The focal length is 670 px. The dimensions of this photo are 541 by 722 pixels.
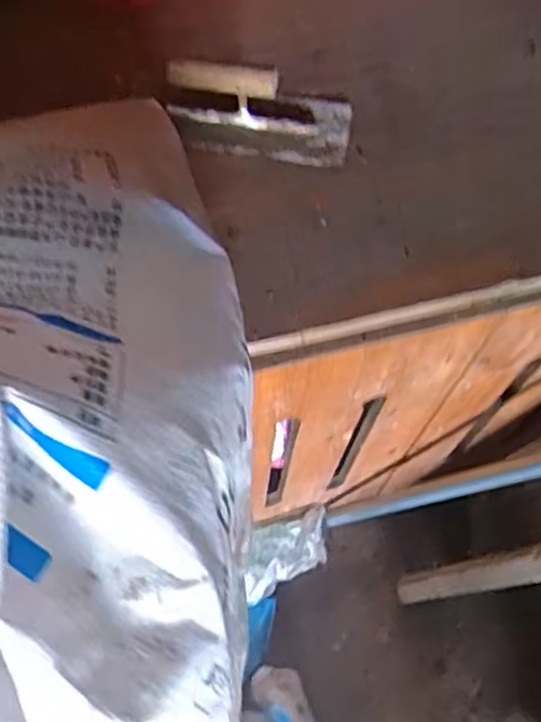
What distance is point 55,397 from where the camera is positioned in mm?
263

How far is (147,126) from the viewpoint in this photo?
44.9cm

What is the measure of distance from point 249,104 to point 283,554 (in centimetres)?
66.4

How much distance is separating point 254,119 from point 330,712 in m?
0.890

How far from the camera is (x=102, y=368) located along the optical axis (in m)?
0.289

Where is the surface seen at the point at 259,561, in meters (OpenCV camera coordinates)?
(-0.017, 0.298, 1.015)

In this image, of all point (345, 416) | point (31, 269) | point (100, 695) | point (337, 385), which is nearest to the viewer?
point (100, 695)

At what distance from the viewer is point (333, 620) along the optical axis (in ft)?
3.609

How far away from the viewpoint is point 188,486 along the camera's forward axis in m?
0.295

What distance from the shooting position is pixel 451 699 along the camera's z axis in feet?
3.466

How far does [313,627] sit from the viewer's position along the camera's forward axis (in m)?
1.100

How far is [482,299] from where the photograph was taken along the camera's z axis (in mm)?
539

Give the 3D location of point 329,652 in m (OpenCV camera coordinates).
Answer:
(0.093, 0.458, 1.080)

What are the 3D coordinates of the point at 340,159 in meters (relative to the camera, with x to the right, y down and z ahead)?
(0.061, -0.177, 0.577)

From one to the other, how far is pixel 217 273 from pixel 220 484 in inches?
5.36

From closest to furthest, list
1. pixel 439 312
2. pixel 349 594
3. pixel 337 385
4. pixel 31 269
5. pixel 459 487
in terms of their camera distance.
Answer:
pixel 31 269 < pixel 439 312 < pixel 337 385 < pixel 459 487 < pixel 349 594

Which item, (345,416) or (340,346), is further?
(345,416)

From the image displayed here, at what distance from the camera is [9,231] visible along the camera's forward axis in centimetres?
35.8

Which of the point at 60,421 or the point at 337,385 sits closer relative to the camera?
the point at 60,421

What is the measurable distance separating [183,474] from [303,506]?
0.741 m

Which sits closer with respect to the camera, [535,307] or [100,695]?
[100,695]

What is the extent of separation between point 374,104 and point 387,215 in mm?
124

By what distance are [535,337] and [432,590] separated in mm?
501
